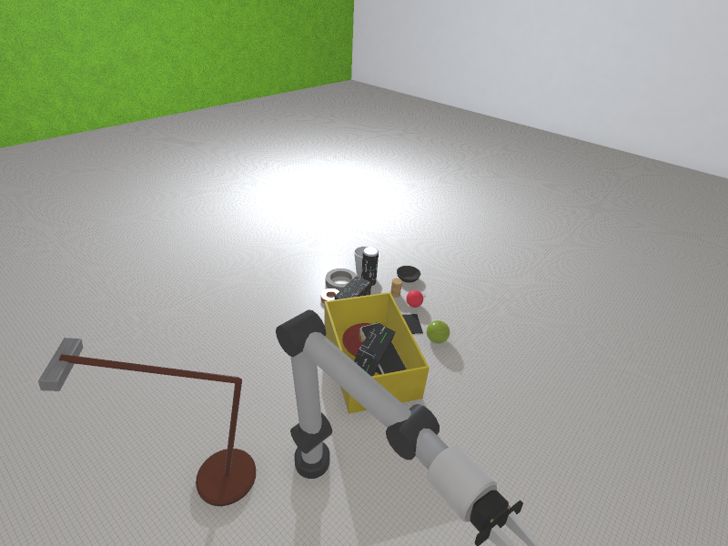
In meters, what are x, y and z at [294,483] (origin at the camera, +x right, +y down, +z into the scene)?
(-0.150, 0.453, 0.925)

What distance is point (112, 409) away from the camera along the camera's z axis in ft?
3.433

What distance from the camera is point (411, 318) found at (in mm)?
1371

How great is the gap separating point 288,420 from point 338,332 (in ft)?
1.071

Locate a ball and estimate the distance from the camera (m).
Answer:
(414,298), 1.382 m

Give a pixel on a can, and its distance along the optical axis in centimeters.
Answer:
[369,265], 143.7 centimeters

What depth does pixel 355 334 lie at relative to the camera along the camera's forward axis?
50.30 inches

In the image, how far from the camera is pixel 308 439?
0.857 meters

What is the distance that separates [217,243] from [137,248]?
0.282m

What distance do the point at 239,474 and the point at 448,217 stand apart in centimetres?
137.9

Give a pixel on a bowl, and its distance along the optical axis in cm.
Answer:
(408, 273), 156.0 cm

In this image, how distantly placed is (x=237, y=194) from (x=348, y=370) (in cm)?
151.4

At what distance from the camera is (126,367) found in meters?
0.692

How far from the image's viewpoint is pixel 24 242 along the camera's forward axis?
5.241ft

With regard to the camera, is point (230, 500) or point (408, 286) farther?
point (408, 286)

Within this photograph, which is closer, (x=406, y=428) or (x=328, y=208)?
(x=406, y=428)

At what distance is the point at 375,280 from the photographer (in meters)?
1.491

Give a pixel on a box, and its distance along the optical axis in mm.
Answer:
(374,348), 1096 mm

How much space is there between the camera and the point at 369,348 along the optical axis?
109.2 centimetres

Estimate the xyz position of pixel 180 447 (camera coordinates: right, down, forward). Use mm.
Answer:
(-417, 396, 978)

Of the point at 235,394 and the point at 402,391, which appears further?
the point at 402,391
